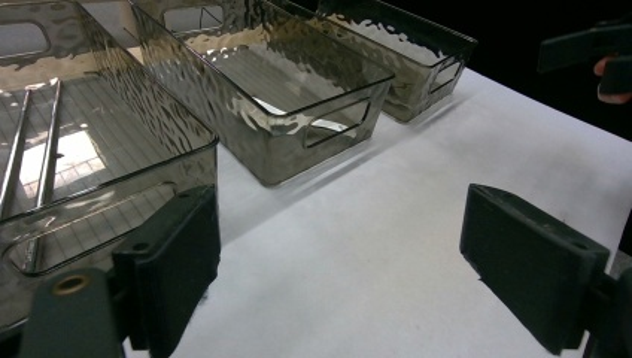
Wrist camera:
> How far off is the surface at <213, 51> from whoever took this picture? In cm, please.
45.1
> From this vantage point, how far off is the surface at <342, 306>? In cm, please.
21.9
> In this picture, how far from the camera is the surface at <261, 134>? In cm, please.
25.3
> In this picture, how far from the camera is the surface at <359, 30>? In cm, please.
54.7
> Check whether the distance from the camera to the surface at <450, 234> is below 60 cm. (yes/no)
Yes
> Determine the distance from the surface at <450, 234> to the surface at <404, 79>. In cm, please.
18.6
